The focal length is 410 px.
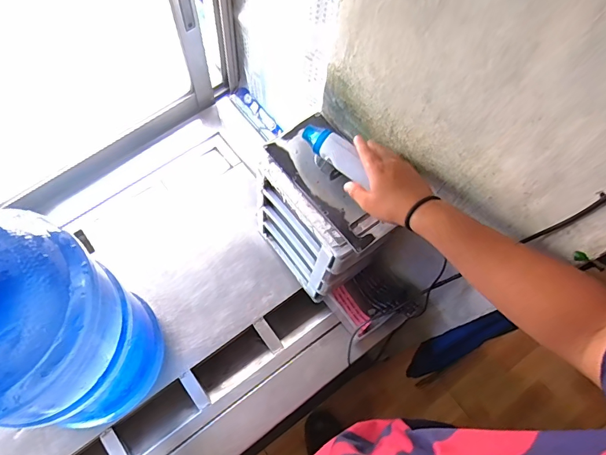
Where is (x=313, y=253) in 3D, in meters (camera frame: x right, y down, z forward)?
(0.016, 0.046, 0.698)

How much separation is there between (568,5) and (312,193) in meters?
0.376

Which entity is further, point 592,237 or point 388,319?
point 388,319

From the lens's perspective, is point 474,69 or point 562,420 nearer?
point 474,69

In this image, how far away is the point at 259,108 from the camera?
100.7 centimetres

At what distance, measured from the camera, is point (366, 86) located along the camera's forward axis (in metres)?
0.593

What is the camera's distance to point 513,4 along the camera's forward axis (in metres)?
0.383

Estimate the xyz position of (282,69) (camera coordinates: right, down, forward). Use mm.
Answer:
(-42, -301, 816)

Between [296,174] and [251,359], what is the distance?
1.322 feet

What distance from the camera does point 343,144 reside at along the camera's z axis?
622mm

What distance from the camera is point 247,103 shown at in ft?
3.346

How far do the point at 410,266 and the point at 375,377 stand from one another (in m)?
0.690

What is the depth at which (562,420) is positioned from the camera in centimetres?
124.5

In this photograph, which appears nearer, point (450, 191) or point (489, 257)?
point (489, 257)

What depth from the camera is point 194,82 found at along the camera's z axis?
960 millimetres

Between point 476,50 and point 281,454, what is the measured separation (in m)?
1.182

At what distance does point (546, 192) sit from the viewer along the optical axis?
0.461m

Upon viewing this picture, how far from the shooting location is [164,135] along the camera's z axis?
1010mm

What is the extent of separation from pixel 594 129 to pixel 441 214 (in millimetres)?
157

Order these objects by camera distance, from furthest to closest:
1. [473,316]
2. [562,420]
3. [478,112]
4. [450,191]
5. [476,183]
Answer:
1. [562,420]
2. [473,316]
3. [450,191]
4. [476,183]
5. [478,112]

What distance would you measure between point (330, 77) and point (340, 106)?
4.7cm

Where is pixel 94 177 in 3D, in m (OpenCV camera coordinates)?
(-0.482, -0.113, 0.926)

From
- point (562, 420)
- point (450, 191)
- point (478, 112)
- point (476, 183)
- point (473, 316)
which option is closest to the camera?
point (478, 112)
